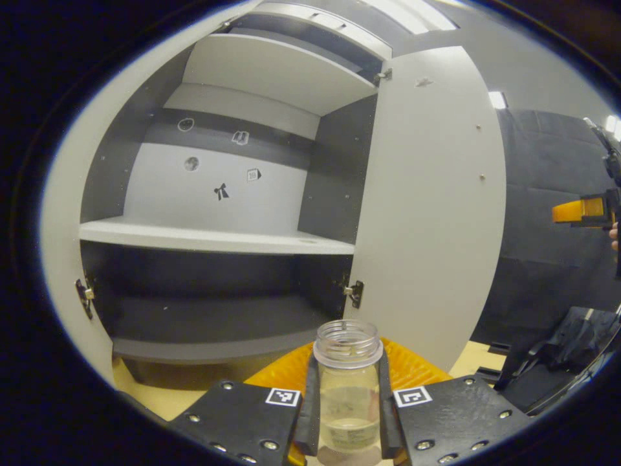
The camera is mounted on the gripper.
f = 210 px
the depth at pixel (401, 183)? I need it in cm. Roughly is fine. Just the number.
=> 33
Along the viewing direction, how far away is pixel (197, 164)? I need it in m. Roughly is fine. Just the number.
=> 0.46
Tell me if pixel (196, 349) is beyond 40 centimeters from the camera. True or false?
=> false
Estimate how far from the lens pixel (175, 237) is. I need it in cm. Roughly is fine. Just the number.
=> 23
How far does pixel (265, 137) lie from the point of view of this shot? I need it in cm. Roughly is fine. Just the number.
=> 54
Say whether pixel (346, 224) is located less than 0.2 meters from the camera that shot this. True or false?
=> false
